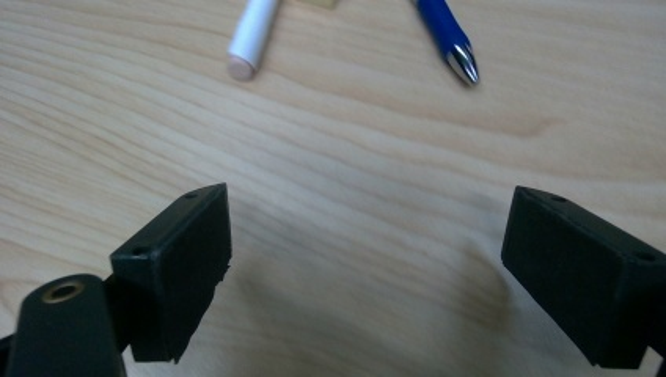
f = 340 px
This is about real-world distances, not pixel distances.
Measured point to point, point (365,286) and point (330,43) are 4 inches apart.
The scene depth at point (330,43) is 6 inches.
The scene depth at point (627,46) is 6 inches.
